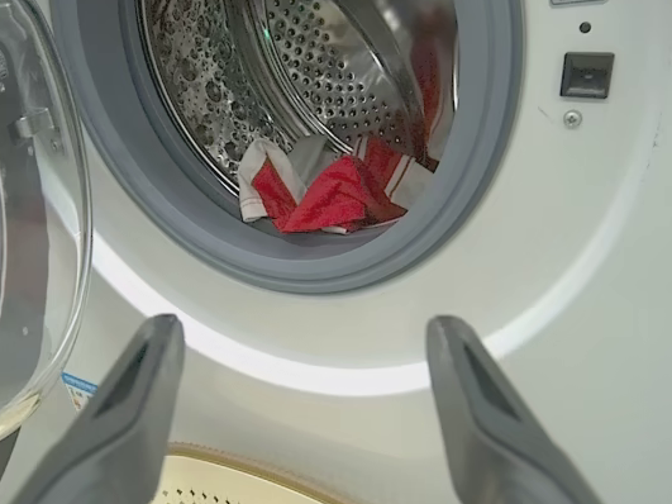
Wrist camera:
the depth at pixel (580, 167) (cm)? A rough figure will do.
around 34 centimetres
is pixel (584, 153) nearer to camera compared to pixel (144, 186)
yes
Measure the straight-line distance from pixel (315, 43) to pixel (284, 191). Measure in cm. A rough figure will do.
around 30 centimetres
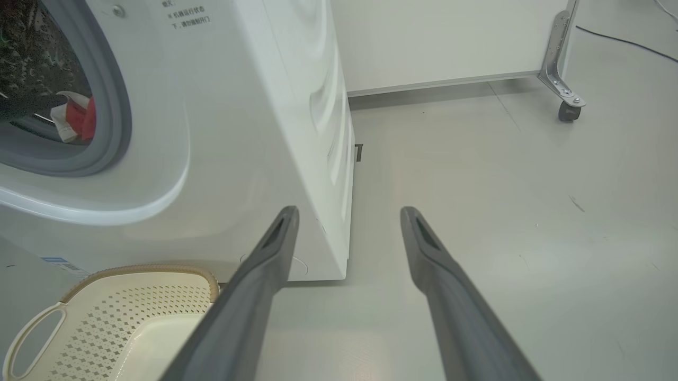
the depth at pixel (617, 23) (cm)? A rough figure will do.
around 103 centimetres
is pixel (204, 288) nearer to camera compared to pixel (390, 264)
yes
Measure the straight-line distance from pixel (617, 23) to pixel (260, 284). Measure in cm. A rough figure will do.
around 175 centimetres
